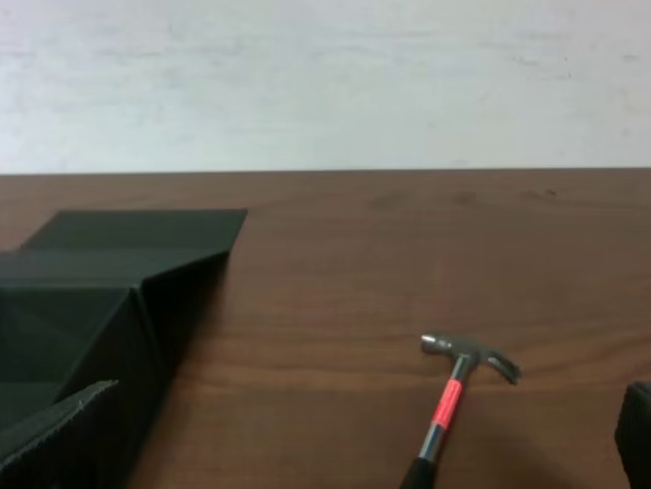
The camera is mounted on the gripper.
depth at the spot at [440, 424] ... 29.5 centimetres.
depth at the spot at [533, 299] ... 38.7 centimetres.
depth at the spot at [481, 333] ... 35.9 centimetres.
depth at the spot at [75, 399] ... 8.7 centimetres.
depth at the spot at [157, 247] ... 47.9 centimetres.
